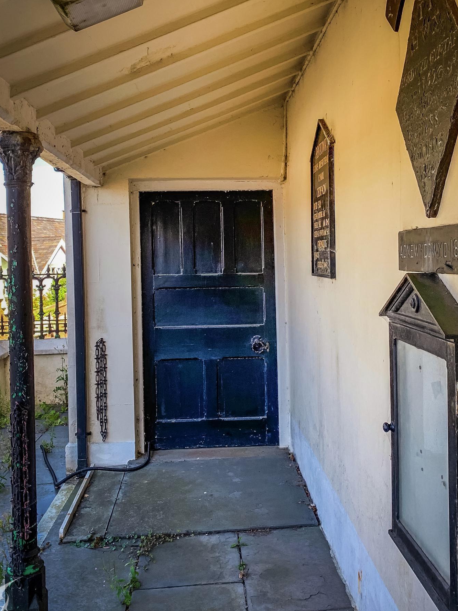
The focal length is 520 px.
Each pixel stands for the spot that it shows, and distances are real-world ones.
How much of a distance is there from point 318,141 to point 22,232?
1.87 m

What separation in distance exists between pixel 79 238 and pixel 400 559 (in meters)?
3.61

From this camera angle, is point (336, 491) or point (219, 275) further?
point (219, 275)

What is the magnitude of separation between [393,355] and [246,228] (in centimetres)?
315

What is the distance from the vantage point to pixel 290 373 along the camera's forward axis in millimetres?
5000

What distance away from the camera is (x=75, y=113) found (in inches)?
118

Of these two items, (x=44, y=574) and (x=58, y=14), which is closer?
(x=58, y=14)

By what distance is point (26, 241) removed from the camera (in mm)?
2743

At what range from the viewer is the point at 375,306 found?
2.33 metres

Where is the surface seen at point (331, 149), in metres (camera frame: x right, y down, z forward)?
(0.60, -0.92, 2.97)

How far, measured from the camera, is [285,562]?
331 centimetres

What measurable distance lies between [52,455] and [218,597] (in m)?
2.89

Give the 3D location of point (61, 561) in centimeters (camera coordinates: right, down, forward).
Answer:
(-102, 156, 343)

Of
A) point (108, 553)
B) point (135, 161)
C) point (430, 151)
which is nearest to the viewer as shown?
point (430, 151)

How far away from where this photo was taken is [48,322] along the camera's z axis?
7575 millimetres

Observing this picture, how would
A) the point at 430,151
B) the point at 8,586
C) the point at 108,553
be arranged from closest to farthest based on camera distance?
the point at 430,151
the point at 8,586
the point at 108,553

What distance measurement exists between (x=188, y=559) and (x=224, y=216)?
9.42ft

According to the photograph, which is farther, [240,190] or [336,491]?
[240,190]

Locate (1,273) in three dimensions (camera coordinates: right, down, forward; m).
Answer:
(-3.25, -0.48, 7.62)

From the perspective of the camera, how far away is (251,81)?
145 inches

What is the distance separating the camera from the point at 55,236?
73.7ft

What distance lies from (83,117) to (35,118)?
43cm

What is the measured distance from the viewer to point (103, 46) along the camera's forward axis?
7.63 ft
